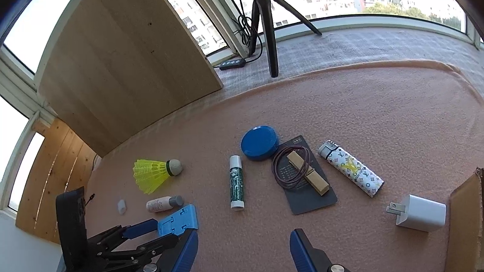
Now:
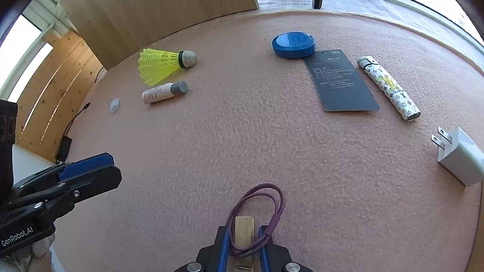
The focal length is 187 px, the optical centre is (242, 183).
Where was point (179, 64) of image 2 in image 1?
[168, 173]
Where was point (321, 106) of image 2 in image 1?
[289, 210]
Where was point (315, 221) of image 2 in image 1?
out of view
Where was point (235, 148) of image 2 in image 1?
[232, 256]
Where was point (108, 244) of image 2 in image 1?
out of view
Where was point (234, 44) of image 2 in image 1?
[210, 145]
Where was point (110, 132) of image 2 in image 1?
hidden
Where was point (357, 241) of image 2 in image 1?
out of view
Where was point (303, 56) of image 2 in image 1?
[269, 155]
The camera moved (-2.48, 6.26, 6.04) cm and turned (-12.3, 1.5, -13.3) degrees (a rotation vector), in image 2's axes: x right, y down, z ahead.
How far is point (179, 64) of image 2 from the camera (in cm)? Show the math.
In image 1: (168, 173)
Lens distortion: too large to triangulate
Estimated depth ≈ 21.3 cm
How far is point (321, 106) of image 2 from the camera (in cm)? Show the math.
In image 1: (289, 210)
Lens distortion: too large to triangulate
Estimated depth ≈ 14.1 cm
